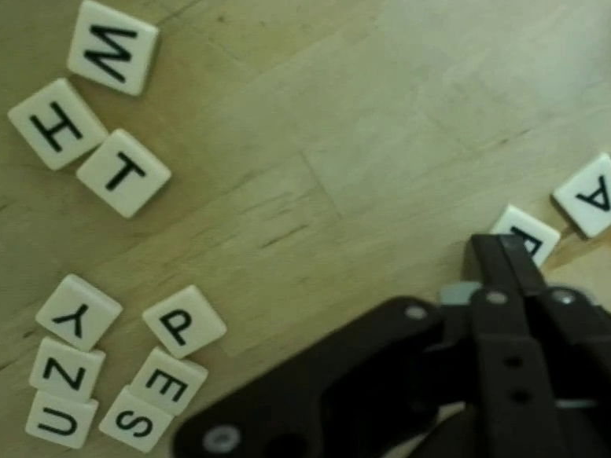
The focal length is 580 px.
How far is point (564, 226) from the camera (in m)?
0.173
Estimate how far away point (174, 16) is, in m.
0.149
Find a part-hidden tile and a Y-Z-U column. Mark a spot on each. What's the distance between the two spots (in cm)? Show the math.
Part-hidden tile: pixel (533, 225), depth ≈ 17.0 cm
Y-Z-U column: pixel (66, 368), depth ≈ 17.9 cm
Offset in the image plane ≈ 15.0 cm
Depth offset = 17.9 − 17.0 = 0.9 cm
Total distance = √(offset in the image plane² + depth offset²) = √(15.0² + 0.9²) = 15.0 cm
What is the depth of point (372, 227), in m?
0.171
